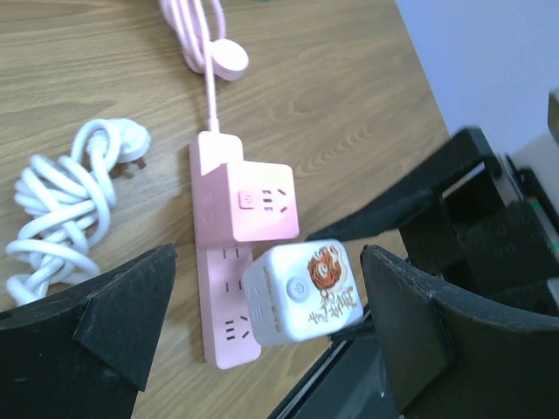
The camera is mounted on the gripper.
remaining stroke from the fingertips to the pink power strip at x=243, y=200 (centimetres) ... 7.7
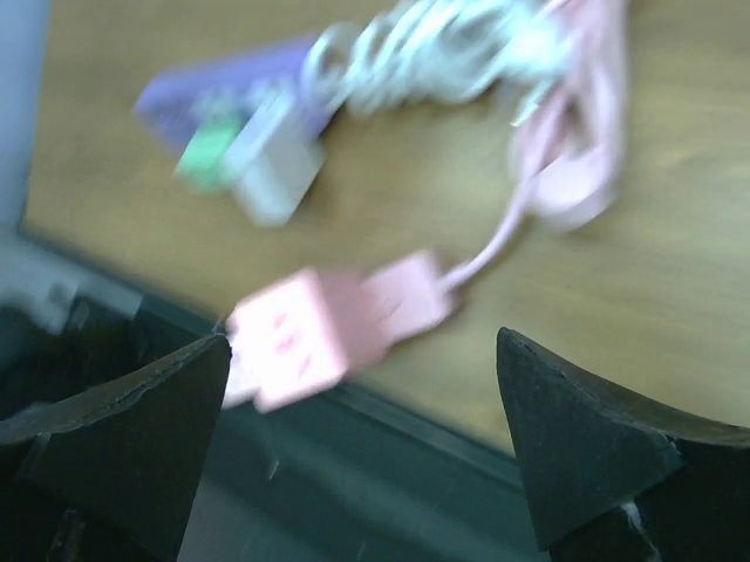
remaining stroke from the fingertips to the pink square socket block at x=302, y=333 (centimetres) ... 6.0
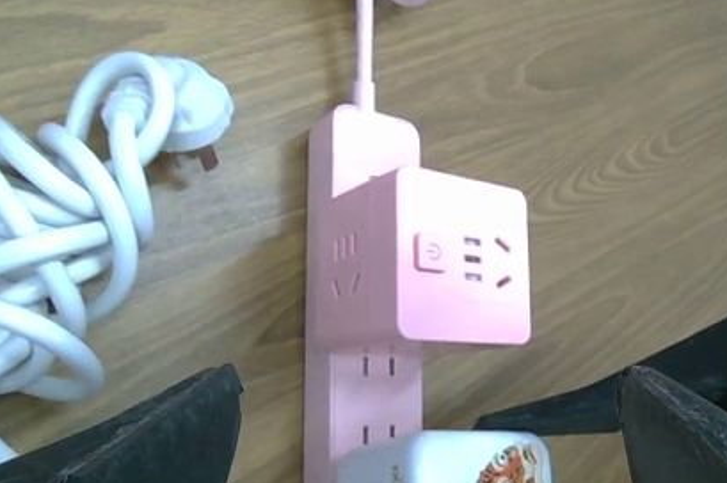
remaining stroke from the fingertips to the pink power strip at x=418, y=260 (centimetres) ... 7.3
